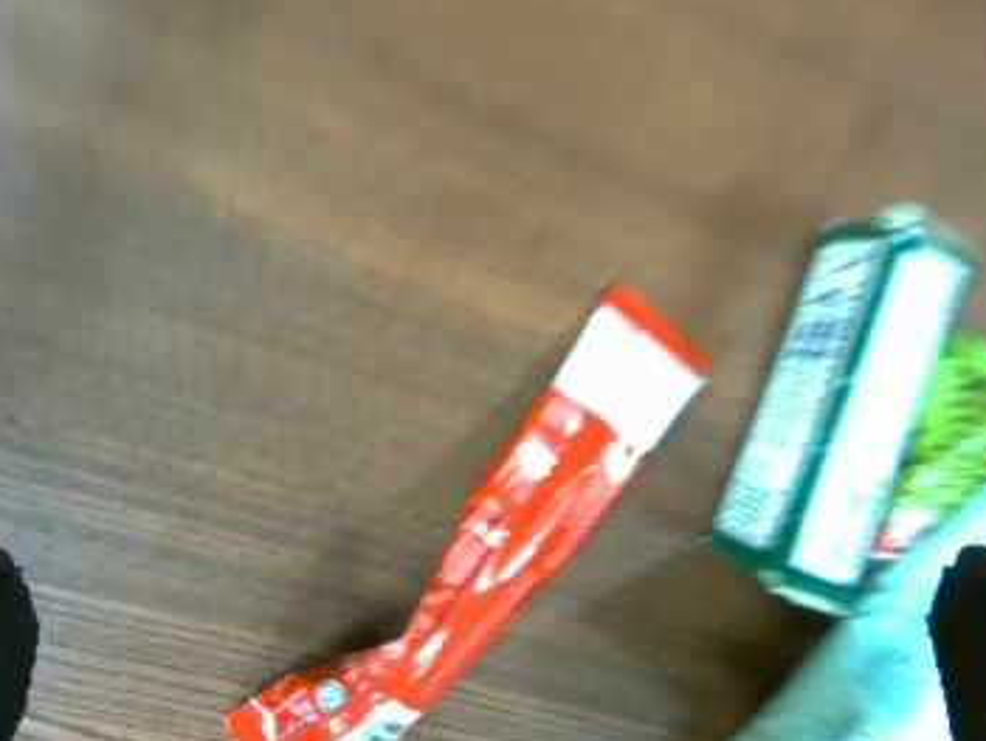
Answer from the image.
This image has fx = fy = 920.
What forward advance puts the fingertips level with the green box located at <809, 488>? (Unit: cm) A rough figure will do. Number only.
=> 10
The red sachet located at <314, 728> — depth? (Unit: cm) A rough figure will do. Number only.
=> 21
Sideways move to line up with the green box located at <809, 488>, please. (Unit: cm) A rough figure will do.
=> 8 right
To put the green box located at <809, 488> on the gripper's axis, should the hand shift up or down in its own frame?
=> down
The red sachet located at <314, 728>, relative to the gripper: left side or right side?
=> left
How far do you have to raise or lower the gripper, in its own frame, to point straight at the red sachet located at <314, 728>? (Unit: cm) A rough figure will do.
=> 12 down
